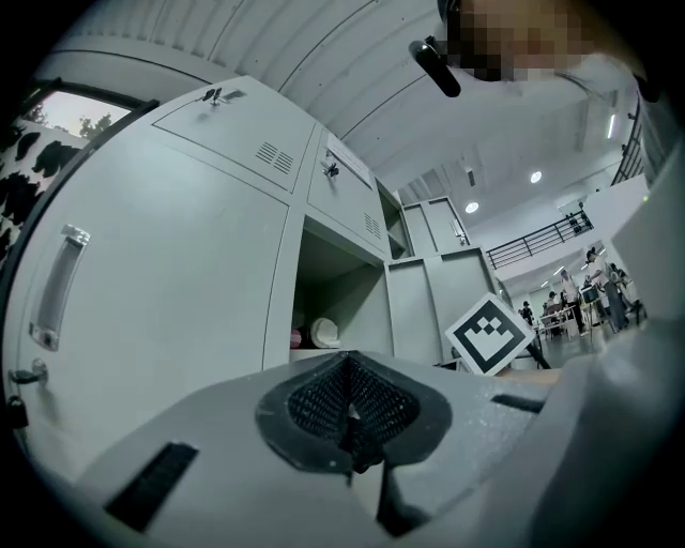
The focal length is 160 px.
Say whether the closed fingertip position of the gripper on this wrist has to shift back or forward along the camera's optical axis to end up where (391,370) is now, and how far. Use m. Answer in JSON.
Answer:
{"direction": "back", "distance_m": 0.032}

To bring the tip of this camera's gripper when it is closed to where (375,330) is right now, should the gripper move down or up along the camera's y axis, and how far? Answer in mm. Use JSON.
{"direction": "down", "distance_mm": 98}

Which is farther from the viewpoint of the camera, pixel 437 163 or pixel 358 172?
pixel 437 163

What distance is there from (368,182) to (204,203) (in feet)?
1.777

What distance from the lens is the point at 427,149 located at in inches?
50.14

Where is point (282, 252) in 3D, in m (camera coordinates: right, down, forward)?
(-0.084, -0.028, 0.210)

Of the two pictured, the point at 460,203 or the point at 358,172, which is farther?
the point at 460,203

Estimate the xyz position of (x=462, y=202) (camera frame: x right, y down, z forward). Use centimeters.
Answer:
(406.9, -239.2, 455.0)

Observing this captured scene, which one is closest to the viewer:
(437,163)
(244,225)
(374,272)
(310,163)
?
(244,225)

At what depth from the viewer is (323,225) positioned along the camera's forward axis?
0.962 ft

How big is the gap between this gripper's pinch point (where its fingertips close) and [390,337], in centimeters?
30.0

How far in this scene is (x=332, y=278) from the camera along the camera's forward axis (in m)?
0.589

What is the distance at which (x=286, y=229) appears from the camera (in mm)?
226

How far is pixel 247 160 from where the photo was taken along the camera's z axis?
0.208 metres

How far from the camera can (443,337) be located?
30.0 centimetres

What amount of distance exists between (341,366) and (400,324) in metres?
0.305

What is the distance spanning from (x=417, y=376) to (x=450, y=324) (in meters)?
0.310

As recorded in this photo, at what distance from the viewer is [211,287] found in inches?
5.27

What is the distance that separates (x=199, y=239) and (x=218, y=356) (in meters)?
0.121

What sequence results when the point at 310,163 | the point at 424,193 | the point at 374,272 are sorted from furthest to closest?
the point at 424,193
the point at 374,272
the point at 310,163

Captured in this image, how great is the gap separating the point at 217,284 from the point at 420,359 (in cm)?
38.5

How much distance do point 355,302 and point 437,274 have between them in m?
0.242

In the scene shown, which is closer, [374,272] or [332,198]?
[332,198]

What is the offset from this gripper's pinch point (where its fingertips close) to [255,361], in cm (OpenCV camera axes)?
(-9.9, 3.8, 3.1)

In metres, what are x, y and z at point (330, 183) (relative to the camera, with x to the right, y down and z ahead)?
(-0.033, -0.215, 0.361)

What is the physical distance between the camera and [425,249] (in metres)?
0.685

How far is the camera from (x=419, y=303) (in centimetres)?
36.0
